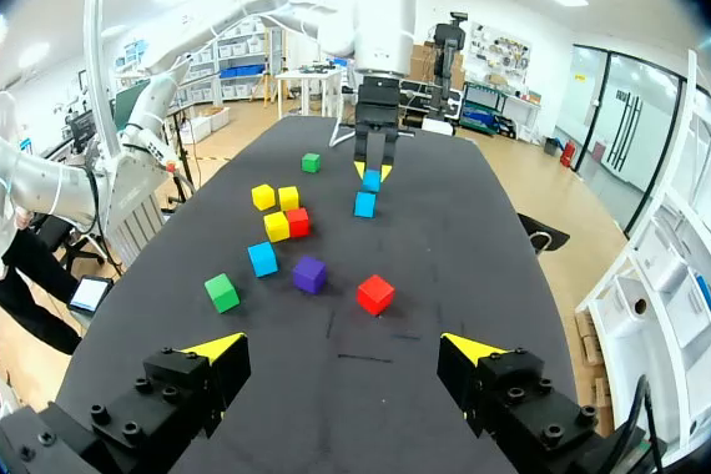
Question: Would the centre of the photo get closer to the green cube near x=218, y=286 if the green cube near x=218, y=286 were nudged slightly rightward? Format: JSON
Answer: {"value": "yes"}

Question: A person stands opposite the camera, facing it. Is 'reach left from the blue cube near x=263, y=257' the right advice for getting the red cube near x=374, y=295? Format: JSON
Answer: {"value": "yes"}

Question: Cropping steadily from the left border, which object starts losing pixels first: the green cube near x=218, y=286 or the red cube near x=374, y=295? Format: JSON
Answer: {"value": "the green cube"}

